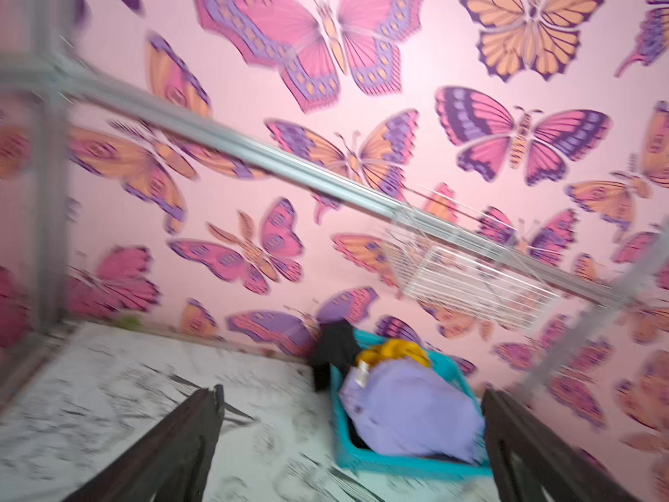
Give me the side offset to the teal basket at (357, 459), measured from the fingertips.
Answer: About 0.9 centimetres right.
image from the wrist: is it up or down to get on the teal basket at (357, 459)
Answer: It's down.
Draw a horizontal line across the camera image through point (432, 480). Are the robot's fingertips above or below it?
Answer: The robot's fingertips appear above point (432, 480) in the camera image.
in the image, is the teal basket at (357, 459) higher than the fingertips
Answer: No.
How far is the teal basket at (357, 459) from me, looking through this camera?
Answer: I'd estimate 43.9 centimetres.
